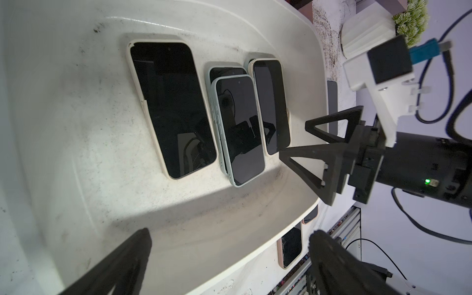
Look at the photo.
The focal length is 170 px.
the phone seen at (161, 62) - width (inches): 3
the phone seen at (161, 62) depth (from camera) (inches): 7
